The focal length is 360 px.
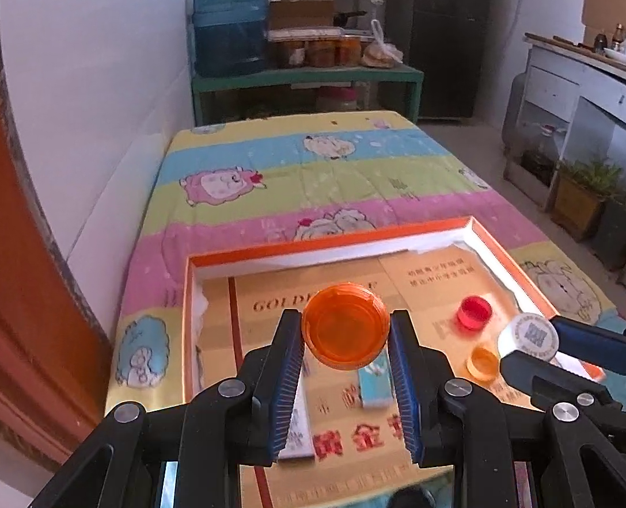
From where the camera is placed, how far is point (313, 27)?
1.08 metres

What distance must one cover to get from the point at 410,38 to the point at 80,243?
7.127 ft

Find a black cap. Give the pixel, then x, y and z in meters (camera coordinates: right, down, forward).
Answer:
[410, 507], at (0.053, 0.153, 0.167)

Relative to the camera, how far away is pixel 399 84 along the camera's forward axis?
2.11m

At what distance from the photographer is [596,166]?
3.649 ft

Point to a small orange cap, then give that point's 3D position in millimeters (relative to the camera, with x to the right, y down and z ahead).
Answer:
[482,361], at (133, 88, 252)

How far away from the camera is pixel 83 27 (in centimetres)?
24.9

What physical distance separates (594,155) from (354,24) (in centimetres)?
168.2

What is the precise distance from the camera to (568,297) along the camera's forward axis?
307 mm

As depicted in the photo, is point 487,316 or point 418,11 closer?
point 487,316

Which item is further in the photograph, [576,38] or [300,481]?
[576,38]

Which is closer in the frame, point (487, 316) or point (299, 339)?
point (299, 339)

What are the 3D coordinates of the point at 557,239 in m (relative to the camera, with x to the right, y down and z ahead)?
(1.004, -0.045, 1.214)

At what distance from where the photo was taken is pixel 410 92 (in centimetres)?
119.6

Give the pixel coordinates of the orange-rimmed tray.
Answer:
(331, 244)

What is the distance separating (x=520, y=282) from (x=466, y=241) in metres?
0.09

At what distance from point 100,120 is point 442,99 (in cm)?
230.9

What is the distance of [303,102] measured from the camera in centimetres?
180.6

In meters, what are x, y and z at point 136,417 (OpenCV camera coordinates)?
(-0.042, 0.039, 0.070)

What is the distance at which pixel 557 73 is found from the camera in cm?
107.2
